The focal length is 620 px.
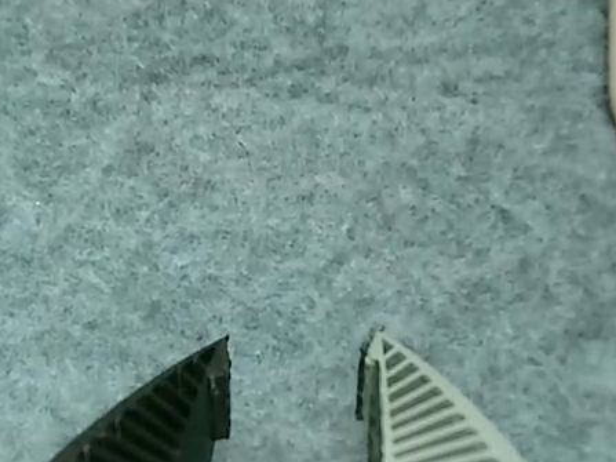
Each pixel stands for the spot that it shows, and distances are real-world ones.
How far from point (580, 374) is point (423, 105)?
0.207 feet

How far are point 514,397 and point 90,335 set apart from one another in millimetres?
90

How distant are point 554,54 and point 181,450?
10.7 centimetres

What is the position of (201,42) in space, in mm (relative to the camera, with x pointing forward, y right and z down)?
(136, -23, -41)

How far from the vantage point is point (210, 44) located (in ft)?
0.45

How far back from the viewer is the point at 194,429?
0.10m

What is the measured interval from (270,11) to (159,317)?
0.229 feet

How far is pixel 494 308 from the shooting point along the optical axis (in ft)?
0.43

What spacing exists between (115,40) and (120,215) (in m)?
0.04

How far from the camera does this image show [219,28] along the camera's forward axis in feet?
0.45

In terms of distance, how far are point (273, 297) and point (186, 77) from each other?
5.1 cm

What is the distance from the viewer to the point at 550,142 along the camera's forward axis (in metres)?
0.13

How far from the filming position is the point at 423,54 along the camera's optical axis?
0.14m

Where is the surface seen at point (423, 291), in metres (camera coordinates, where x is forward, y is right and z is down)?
(0.131, 0.024, 0.013)

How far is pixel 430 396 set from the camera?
106 millimetres

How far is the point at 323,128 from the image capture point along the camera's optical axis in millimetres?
134

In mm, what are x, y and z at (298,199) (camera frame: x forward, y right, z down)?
(133, -2, -7)

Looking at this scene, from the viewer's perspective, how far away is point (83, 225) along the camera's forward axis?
134 mm
